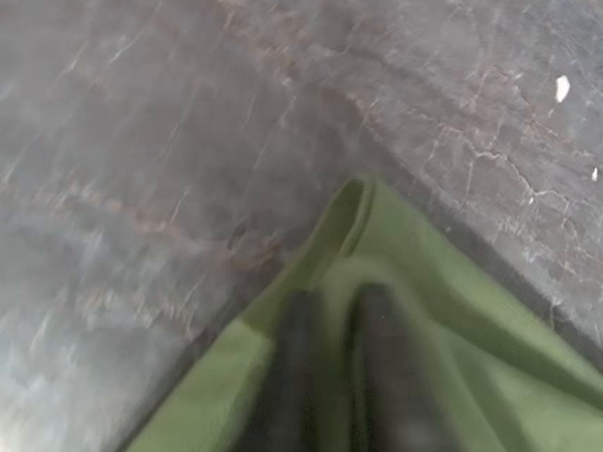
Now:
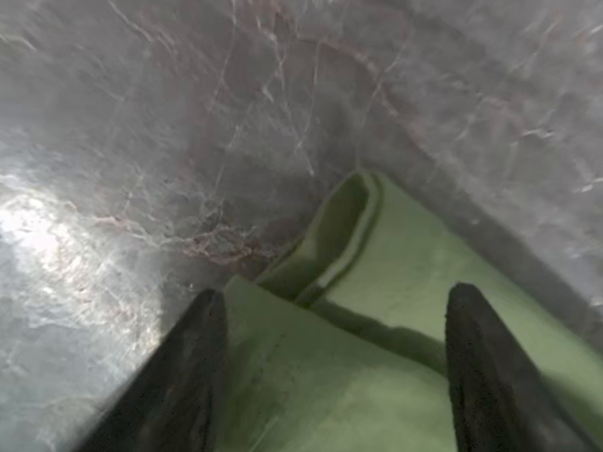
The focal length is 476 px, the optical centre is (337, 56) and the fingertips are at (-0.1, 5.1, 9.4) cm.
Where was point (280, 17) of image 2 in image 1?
[292, 66]
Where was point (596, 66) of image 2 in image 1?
[523, 103]
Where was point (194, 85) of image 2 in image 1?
[229, 117]
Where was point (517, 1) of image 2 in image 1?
[459, 55]
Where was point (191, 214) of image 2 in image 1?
[225, 222]
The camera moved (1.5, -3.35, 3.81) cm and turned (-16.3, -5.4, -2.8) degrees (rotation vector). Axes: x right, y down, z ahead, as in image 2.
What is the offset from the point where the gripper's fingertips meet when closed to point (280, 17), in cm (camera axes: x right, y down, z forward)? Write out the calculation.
Match in image 1: (292, 66)
Lens distortion: small
Corrected for the turn = (292, 66) rotated by (16.3, 5.4, 2.8) degrees = (339, -73)
Disparity in y = -73 - 17 = -90 px
Pixels from centre = -73 - 56 = -129 px
Depth = (focal length * move down - pixels from centre * move ahead) / disparity = (476 * (-3.35) - (-129) * 3.81) / (-90) = (-1594.6 - (-491.49)) / (-90) = -1103.11 / (-90) = 12.3 cm
Right of the camera = (x - centre x) * depth / focal length = (280 - 337) * 12.3 / 476 = -1.5 cm
Down from the camera = (y - centre y) * depth / focal length = (17 - 56) * 12.3 / 476 = -1.0 cm
From the fingertips = (right, down, depth) - fingertips = (-1.5, -1.0, 12.3) - (-0.1, 5.1, 9.4) = (-1.4, -6.1, 2.9) cm
Between the fingers? no
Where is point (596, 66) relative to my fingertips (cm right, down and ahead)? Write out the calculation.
Match in image 1: (523, 103)
Lens distortion: small
Corrected for the turn = (523, 103) rotated by (16.3, 5.4, 2.8) degrees = (580, -24)
Disparity in y = -24 - 66 = -90 px
Pixels from centre = -24 - 56 = -80 px
Depth = (focal length * move down - pixels from centre * move ahead) / disparity = (476 * (-3.35) - (-80) * 3.81) / (-90) = (-1594.6 - (-304.8)) / (-90) = -1289.8 / (-90) = 14.3 cm
Right of the camera = (x - centre x) * depth / focal length = (596 - 337) * 14.3 / 476 = 7.8 cm
Down from the camera = (y - centre y) * depth / focal length = (66 - 56) * 14.3 / 476 = 0.3 cm
From the fingertips = (right, down, depth) - fingertips = (7.8, 0.3, 14.3) - (-0.1, 5.1, 9.4) = (7.9, -4.8, 4.9) cm
Between the fingers? no
